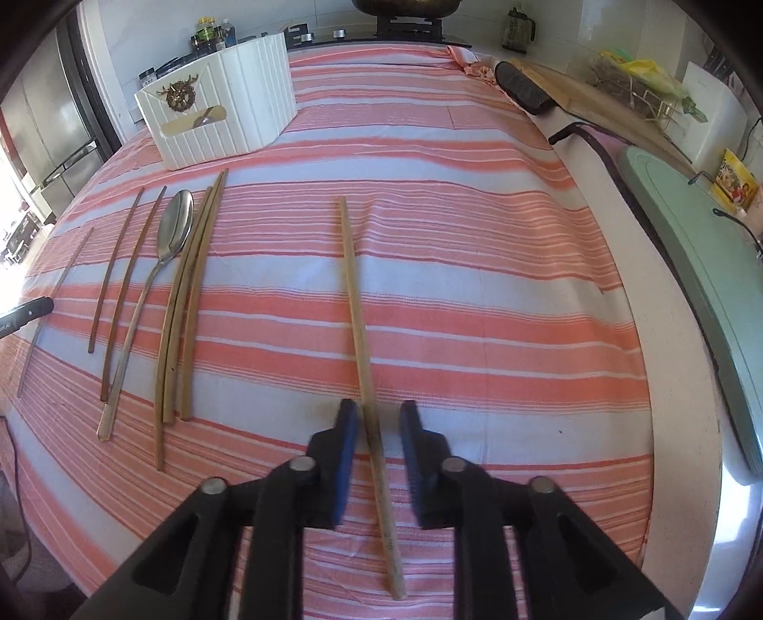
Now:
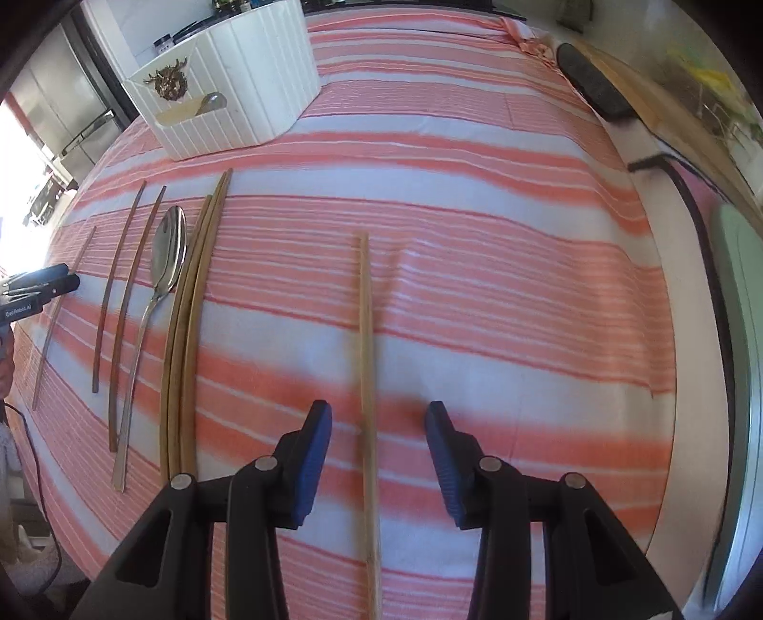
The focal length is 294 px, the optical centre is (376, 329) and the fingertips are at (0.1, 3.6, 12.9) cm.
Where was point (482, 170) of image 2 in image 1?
[431, 156]
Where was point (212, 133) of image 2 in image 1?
[210, 143]
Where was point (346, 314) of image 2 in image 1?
[332, 248]
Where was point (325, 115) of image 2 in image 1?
[303, 129]
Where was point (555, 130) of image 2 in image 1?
[489, 126]
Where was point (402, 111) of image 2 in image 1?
[365, 123]
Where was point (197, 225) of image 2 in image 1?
[200, 207]
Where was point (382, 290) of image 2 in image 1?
[359, 230]
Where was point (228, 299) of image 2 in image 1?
[231, 251]
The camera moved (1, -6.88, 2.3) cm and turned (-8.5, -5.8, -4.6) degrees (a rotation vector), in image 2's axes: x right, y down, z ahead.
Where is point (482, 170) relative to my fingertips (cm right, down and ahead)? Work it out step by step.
Match in image 1: (431, 156)
Lens distortion: too large to triangulate
Depth ≈ 16.5 cm
Right of the camera ≈ 7.0 cm
Down from the camera ≈ -10.6 cm
Offset = (right, down, depth) − fingertips = (7.0, -10.6, 16.5) − (0.1, 3.6, 12.9) = (6.9, -14.2, 3.6) cm
Would the fingertips close on that exact spot? no
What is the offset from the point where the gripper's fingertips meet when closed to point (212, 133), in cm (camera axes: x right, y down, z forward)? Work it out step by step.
Match in image 1: (210, 143)
Lens distortion: too large to triangulate
Depth ≈ 18.9 cm
Right of the camera ≈ -14.7 cm
Down from the camera ≈ -17.6 cm
Offset = (right, down, depth) − fingertips = (-14.7, -17.6, 18.9) − (0.1, 3.6, 12.9) = (-14.8, -21.2, 6.0) cm
Would the fingertips close on that exact spot? no
